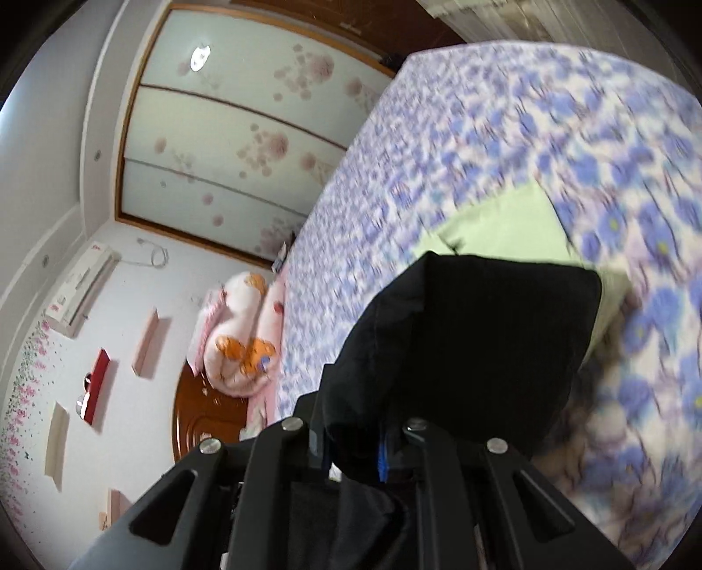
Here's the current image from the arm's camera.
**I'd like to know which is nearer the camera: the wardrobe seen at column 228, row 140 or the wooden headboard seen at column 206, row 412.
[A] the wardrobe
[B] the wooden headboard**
B

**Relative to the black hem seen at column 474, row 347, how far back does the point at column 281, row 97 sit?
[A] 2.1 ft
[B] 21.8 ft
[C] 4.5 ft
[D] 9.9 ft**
C

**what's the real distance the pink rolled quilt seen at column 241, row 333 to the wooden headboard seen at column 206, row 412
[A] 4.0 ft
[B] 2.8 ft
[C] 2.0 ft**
C

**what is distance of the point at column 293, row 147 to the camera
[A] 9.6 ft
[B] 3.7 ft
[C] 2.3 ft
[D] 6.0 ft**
D

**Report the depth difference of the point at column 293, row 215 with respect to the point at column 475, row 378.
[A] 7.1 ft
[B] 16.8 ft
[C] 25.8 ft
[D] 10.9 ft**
A

